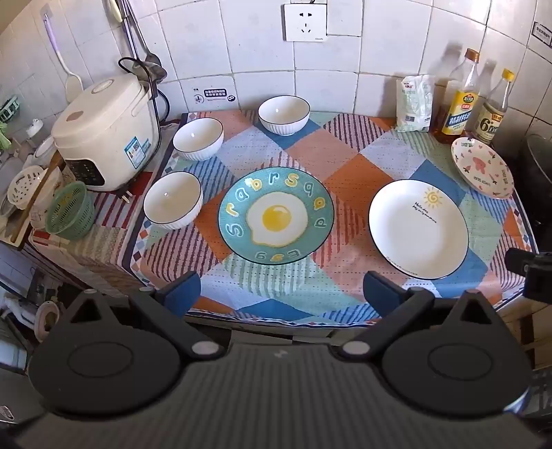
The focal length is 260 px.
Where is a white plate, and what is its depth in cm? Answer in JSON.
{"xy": [418, 228], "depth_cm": 42.4}
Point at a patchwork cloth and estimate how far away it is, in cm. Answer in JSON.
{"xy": [355, 155], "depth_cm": 53.9}
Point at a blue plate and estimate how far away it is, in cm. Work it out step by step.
Position in the image: (276, 214)
Endpoints: (218, 215), (333, 215)
Size in pixels = 333 - 218 = 115 px
True size ≈ 20.0 cm
Distance from the camera = focal length * true size / size in pixels = 260 * 20.0 / 115 = 45.2 cm
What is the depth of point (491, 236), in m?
0.40
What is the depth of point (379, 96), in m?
0.56
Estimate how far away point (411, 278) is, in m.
0.38
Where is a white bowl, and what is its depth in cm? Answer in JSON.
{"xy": [284, 114], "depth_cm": 59.0}
